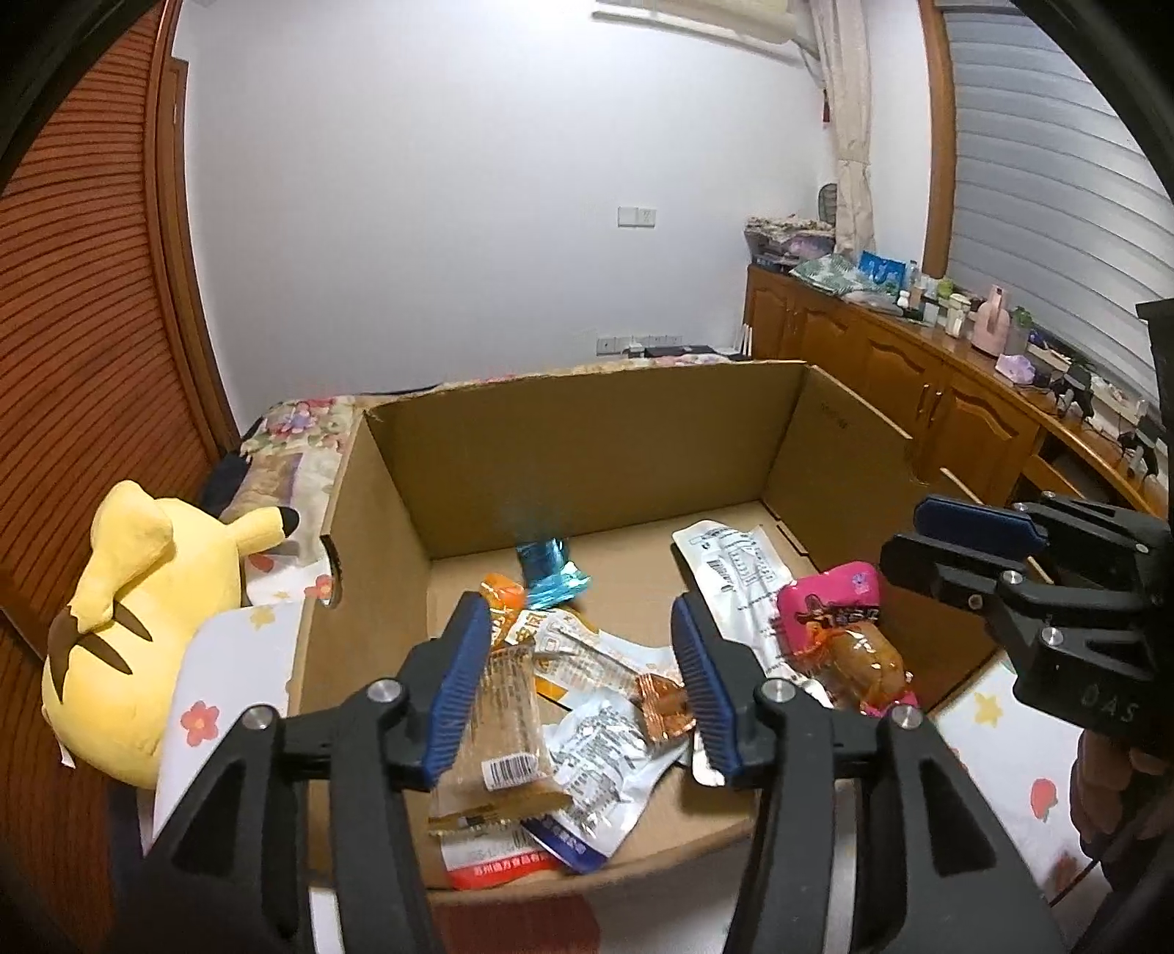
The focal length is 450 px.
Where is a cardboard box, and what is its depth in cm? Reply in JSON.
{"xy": [613, 461], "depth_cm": 29.4}
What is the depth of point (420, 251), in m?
1.542
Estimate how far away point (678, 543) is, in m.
0.302
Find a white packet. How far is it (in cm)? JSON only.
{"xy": [605, 759], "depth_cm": 17.3}
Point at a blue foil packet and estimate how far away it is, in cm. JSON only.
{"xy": [552, 577], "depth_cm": 27.8}
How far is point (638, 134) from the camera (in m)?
1.435
